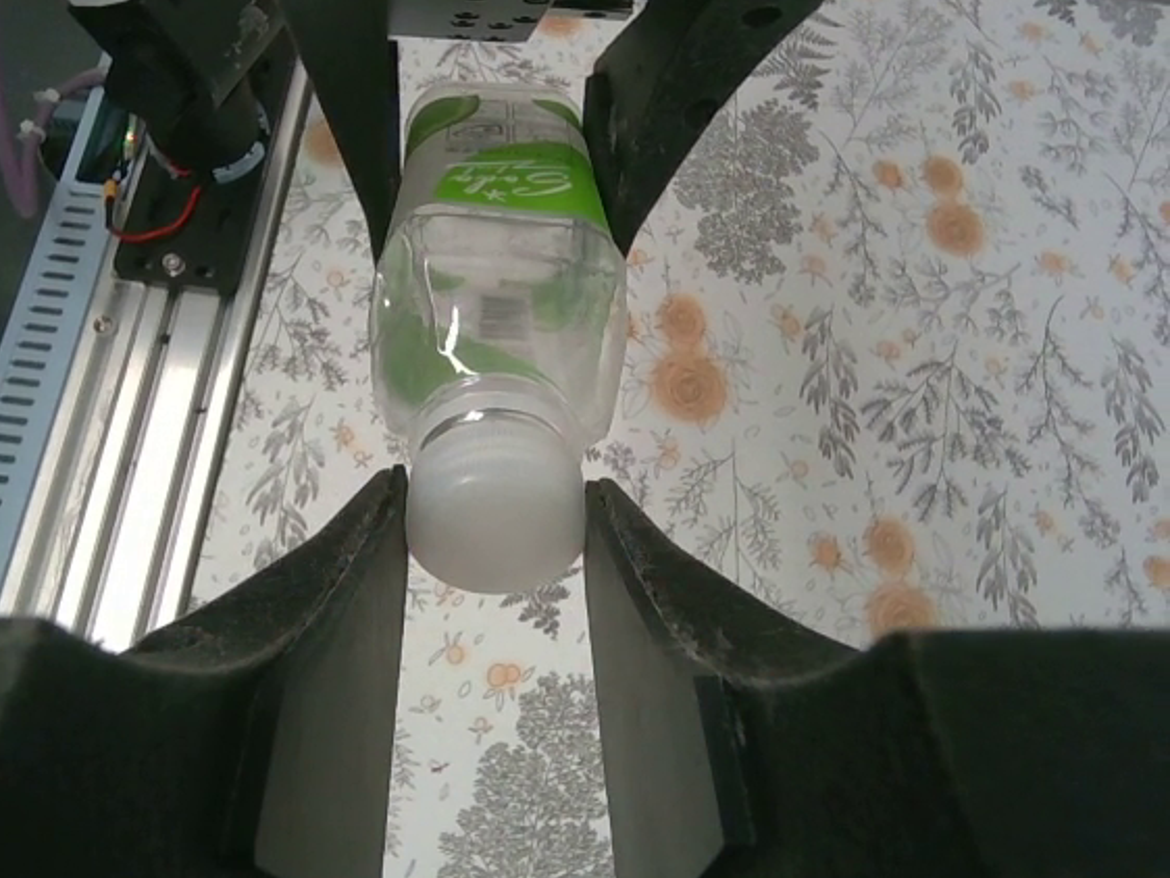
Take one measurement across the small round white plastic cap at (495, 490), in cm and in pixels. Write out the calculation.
Physical size: about 3.3 cm
Endpoints: (495, 415), (495, 591)
Apparent size = 591 - 415 = 176 px
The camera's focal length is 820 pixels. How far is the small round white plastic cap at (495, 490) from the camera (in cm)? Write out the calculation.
Distance from the camera = focal length * physical size / apparent size = 820 * 3.3 / 176 = 15.4 cm
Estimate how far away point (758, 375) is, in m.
0.49
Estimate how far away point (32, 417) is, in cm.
44.2
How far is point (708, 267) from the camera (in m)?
0.51
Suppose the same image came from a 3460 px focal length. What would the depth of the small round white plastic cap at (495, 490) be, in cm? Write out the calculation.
Distance from the camera = focal length * physical size / apparent size = 3460 * 3.3 / 176 = 64.9 cm
